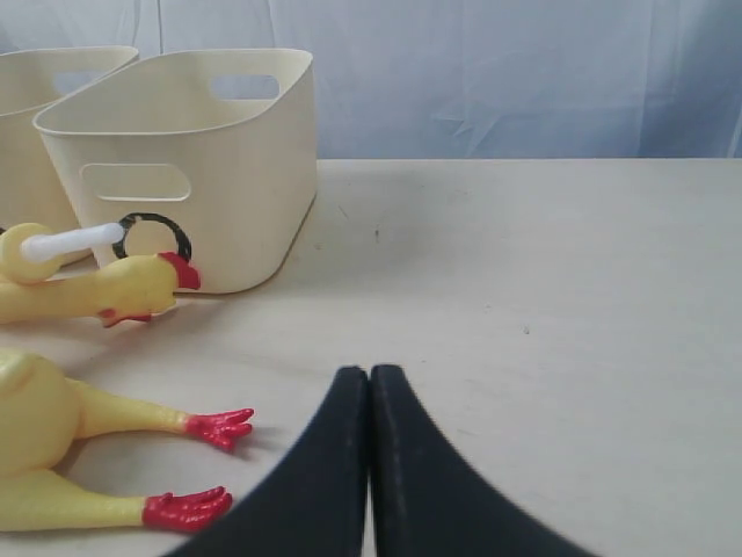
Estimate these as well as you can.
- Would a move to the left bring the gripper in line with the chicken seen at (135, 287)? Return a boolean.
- True
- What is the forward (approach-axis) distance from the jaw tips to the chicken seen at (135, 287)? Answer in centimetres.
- 27.5cm.
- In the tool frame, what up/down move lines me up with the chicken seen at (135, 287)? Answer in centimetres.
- Down by 9.1cm.
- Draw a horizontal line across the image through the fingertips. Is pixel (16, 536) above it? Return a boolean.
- False.
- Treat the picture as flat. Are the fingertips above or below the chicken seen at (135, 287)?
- Below.
